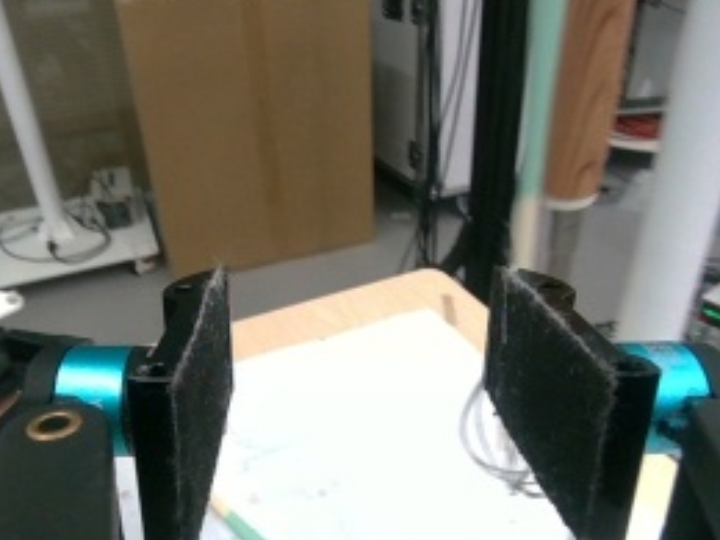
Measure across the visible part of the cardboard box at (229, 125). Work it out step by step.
Real span: about 72.8 cm
Edges: (142, 135), (370, 110)
Span in the image = sqrt((370 - 142)^2 + (135 - 110)^2) = 229 px
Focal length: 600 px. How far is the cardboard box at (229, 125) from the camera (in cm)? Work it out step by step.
Distance from the camera = focal length * real span / span in the image = 600 * 72.8 / 229 = 190.7 cm
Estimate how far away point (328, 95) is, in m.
1.886
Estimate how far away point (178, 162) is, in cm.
184.8
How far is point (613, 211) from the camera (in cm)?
224.7
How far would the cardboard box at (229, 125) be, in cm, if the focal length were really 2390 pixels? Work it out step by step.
Distance from the camera = focal length * real span / span in the image = 2390 * 72.8 / 229 = 759.8 cm
